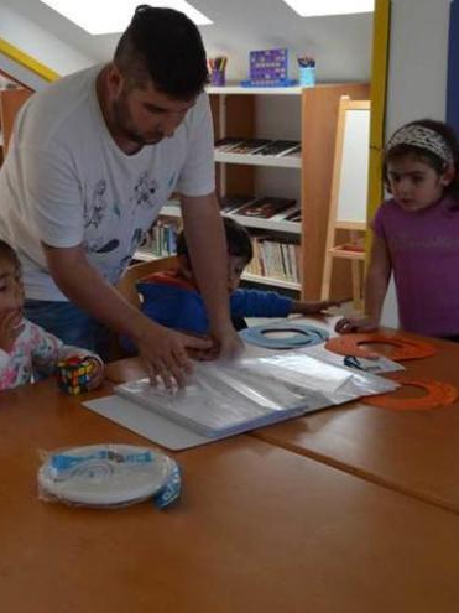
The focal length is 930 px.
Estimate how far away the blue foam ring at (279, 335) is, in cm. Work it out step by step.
Edges: (241, 335), (328, 335)
Actual size ≈ 19.8 cm
Size in the image = 328 - 241 = 87 px
Distance = focal length × actual size / size in the image = 930 × 19.8 / 87 = 211.7 cm
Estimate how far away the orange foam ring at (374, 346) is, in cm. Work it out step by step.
Edges: (328, 339), (435, 352)
Actual size ≈ 23.1 cm
Size in the image = √((435 - 328)² + (352 - 339)²) = 108 px
Distance = focal length × actual size / size in the image = 930 × 23.1 / 108 = 198.9 cm
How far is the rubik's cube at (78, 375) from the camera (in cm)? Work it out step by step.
Edges: (57, 367), (100, 367)
Actual size ≈ 8.2 cm
Size in the image = 100 - 57 = 43 px
Distance = focal length × actual size / size in the image = 930 × 8.2 / 43 = 177.3 cm
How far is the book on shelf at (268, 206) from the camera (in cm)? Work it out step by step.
Edges: (233, 209), (293, 208)
Actual size ≈ 33.4 cm
Size in the image = √((293 - 233)² + (209 - 208)²) = 60 px
Distance = focal length × actual size / size in the image = 930 × 33.4 / 60 = 517.7 cm
